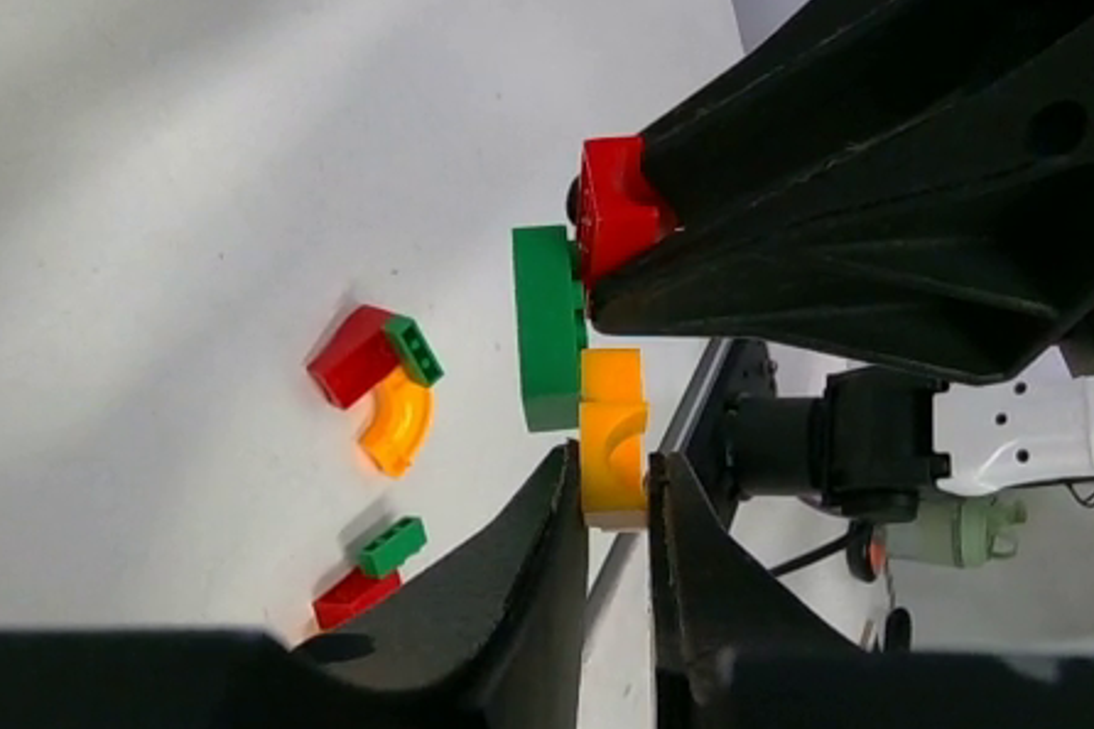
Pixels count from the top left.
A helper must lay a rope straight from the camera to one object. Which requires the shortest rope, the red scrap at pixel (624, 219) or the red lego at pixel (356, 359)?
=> the red scrap
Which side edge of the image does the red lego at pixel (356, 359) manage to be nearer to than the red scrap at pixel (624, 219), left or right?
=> left
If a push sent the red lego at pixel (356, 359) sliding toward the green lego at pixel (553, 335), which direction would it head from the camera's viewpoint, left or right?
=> right
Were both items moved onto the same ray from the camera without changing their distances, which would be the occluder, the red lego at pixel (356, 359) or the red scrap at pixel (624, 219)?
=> the red scrap
